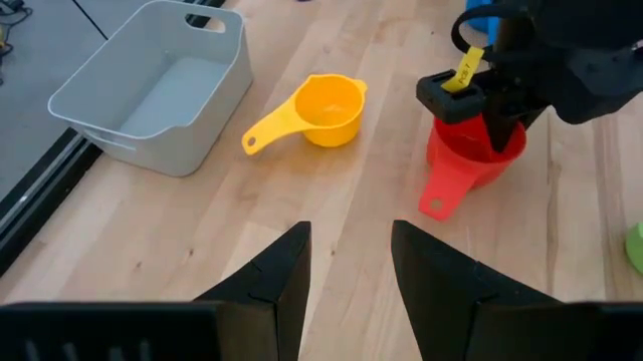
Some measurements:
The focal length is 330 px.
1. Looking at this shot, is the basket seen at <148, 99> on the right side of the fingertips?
No
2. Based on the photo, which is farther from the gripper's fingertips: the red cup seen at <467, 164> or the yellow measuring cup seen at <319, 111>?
The yellow measuring cup
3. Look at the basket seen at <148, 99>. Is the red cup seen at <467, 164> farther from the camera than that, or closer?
Closer
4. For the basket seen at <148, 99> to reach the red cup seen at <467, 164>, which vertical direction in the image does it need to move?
Down
